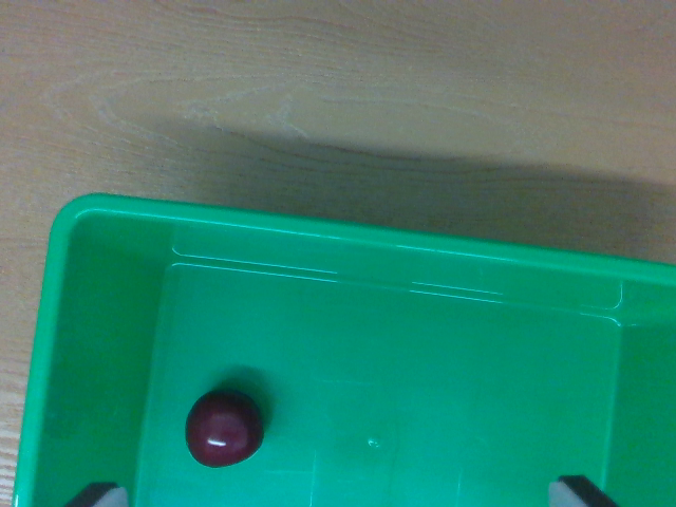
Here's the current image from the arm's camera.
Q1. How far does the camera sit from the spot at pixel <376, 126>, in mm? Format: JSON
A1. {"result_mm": 490}

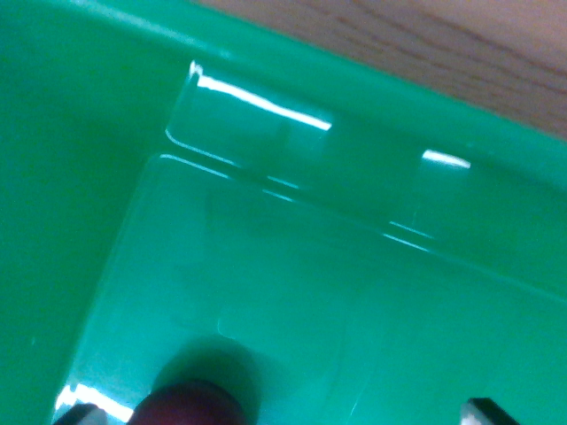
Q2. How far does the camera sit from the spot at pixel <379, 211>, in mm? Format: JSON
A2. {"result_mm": 240}

